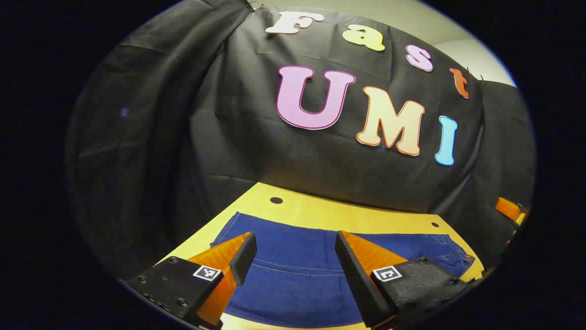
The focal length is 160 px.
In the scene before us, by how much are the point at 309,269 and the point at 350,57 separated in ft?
2.50

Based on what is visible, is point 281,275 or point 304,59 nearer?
point 281,275

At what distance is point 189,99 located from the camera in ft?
2.03

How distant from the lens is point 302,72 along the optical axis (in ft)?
1.63

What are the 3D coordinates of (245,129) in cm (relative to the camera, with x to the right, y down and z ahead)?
(-19.5, -16.4, 62.5)

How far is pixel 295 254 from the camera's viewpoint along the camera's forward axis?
1.013ft

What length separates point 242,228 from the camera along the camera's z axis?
0.37m

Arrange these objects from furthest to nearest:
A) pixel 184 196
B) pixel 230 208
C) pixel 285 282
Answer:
pixel 184 196
pixel 230 208
pixel 285 282

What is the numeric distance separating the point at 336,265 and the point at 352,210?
32.2cm

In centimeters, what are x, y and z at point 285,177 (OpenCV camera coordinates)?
(-3.2, 5.8, 65.4)

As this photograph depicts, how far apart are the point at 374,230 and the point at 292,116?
531 mm

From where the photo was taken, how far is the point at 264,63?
52.1 cm

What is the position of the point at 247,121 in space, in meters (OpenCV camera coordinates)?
(-0.187, -0.199, 0.611)

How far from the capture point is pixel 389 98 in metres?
0.47

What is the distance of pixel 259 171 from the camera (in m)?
0.67

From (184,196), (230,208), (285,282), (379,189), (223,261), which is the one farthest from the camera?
(184,196)

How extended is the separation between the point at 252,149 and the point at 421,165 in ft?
2.39

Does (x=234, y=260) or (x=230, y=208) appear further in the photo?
(x=230, y=208)

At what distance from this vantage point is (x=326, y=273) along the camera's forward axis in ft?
0.83

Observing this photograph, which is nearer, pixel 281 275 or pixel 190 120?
pixel 281 275

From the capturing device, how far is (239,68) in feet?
1.79

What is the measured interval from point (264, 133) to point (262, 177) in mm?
210

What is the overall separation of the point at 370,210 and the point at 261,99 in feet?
2.19
